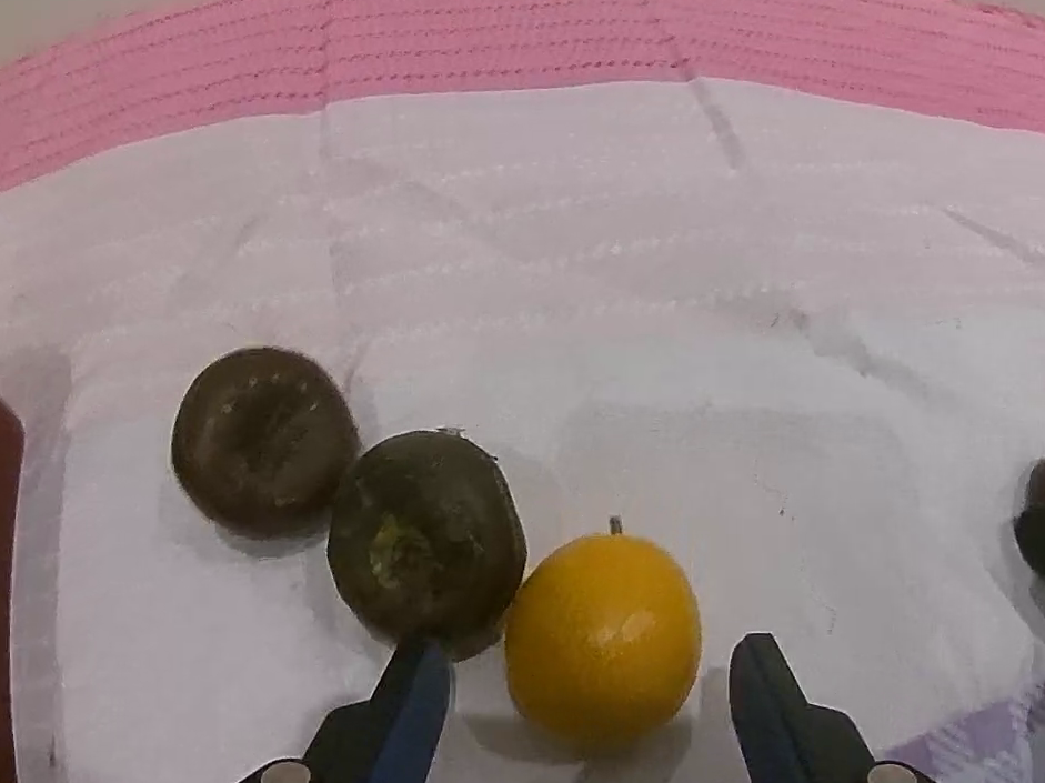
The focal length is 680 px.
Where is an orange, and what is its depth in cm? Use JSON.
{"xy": [604, 626], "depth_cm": 11.1}
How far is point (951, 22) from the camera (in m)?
0.323
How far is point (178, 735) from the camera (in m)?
0.120
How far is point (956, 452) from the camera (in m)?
0.174
